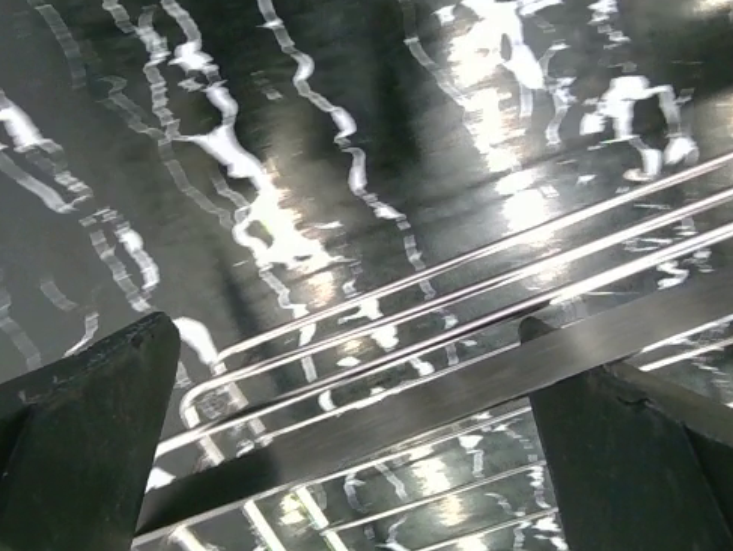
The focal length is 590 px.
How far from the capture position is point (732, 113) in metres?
0.201

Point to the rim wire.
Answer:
(374, 393)

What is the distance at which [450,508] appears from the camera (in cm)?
28.6

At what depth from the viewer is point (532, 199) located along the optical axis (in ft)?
0.700

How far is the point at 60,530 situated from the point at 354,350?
158 mm

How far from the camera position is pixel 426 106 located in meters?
0.196

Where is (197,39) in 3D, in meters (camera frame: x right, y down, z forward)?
(-0.054, -0.075, 0.183)

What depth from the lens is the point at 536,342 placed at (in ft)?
0.439

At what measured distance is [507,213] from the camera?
0.708ft

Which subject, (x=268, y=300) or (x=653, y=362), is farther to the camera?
(x=653, y=362)

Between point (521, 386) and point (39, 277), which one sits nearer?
point (521, 386)

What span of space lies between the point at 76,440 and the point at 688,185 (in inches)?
8.33

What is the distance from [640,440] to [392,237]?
0.137m

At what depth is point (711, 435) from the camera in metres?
0.077

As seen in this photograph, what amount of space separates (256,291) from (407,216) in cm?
6.5

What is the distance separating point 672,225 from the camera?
0.220m

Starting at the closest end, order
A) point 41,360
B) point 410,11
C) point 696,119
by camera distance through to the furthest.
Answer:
point 410,11 < point 696,119 < point 41,360

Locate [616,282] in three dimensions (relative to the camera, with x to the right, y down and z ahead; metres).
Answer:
(0.098, 0.003, 0.231)
